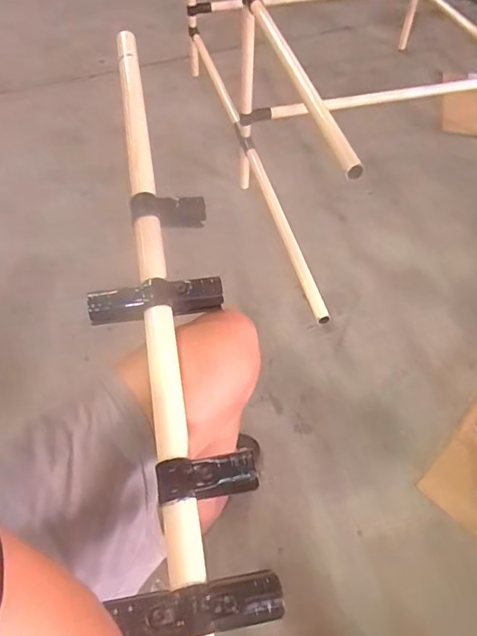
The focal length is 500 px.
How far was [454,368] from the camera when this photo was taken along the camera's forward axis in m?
1.095

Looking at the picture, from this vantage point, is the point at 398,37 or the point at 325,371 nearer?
the point at 325,371

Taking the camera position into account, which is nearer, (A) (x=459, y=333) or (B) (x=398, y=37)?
(A) (x=459, y=333)

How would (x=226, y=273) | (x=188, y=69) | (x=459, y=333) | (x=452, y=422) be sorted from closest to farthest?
(x=452, y=422) < (x=459, y=333) < (x=226, y=273) < (x=188, y=69)

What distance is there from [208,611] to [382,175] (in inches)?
54.67

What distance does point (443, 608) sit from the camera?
831mm

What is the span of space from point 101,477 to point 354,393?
0.729 m

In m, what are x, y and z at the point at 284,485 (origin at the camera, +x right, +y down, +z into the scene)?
(0.087, 0.314, 0.940)

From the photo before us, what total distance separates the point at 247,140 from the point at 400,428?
811 mm

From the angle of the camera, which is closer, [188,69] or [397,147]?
[397,147]

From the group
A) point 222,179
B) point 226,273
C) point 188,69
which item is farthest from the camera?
point 188,69

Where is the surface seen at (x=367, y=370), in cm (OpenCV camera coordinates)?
(28.3, 11.5, 109.7)

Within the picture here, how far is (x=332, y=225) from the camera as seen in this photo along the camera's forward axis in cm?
137.9

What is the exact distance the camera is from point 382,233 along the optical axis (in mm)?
1345

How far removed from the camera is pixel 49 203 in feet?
4.504

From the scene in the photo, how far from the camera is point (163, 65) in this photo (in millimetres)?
1882

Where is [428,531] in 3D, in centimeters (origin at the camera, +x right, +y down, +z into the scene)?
(33.9, 38.0, 89.2)

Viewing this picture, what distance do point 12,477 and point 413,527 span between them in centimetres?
73.4

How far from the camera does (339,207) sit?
55.93 inches

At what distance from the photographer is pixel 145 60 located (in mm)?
1904

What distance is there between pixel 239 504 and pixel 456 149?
1.306 meters

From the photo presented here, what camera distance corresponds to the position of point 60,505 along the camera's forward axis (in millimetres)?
416

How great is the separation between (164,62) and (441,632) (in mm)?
1919
